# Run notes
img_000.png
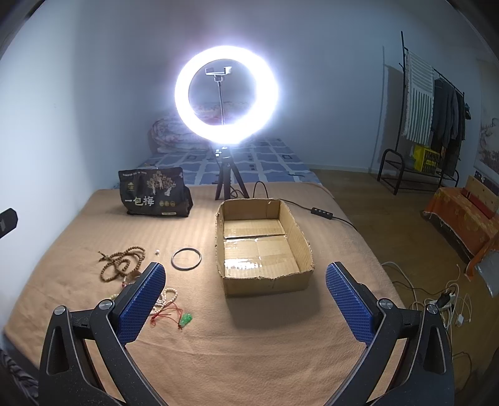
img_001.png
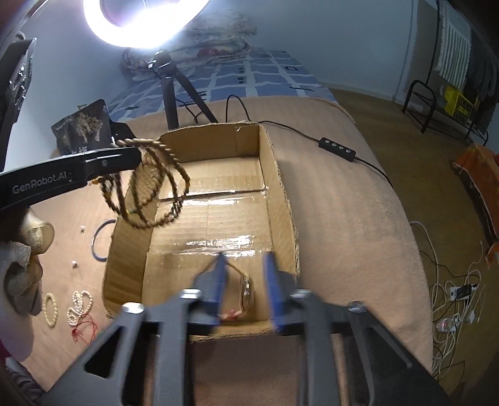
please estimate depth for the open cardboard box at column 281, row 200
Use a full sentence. The distance between the camera and the open cardboard box at column 281, row 200 comes out to 19 centimetres.
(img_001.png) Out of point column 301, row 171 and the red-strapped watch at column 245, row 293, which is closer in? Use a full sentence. Between point column 301, row 171 and the red-strapped watch at column 245, row 293, the lens is nearest to the red-strapped watch at column 245, row 293.
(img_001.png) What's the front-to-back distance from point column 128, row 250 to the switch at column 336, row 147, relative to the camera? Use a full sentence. The difference in camera distance, the switch at column 336, row 147 minus point column 128, row 250, is 12 centimetres.
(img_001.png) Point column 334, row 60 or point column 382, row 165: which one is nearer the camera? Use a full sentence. Of point column 334, row 60 and point column 382, row 165, the one in front from the camera's view is point column 382, row 165.
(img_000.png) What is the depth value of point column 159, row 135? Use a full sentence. From the look of it, point column 159, row 135 is 114 centimetres from the camera.
